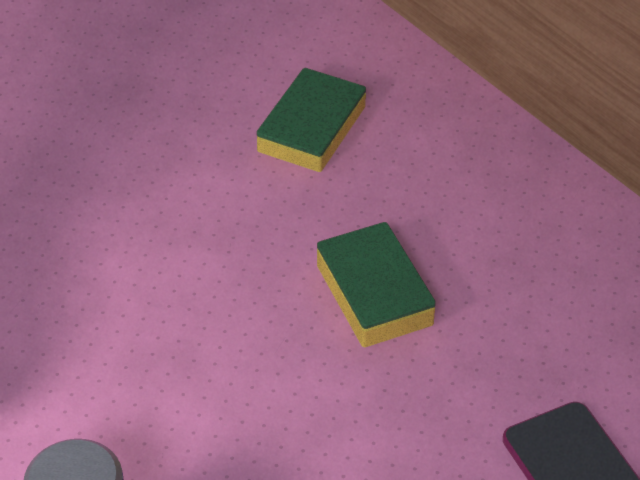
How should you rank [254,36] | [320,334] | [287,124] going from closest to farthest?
[320,334], [287,124], [254,36]

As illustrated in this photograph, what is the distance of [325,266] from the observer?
50.47 inches

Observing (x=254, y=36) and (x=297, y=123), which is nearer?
(x=297, y=123)

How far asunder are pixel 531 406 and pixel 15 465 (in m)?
0.40

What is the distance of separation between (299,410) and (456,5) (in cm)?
46.2

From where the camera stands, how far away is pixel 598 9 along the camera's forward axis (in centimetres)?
129.4

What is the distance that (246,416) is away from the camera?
120.1cm

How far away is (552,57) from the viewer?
4.514ft

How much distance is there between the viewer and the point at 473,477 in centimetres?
116.2

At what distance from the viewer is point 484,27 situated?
143.8 cm

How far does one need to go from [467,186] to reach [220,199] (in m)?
0.22

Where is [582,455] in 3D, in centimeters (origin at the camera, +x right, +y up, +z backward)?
(20.1, -16.5, -116.7)

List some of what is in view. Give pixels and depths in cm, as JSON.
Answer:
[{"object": "sponge", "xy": [375, 284], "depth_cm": 125.5}]

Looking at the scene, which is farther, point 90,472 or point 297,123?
point 297,123

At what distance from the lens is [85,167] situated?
4.565 ft

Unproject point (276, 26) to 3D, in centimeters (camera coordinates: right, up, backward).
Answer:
(-4.4, 21.4, -153.0)

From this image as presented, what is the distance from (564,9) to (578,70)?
58 mm

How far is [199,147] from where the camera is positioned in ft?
4.63
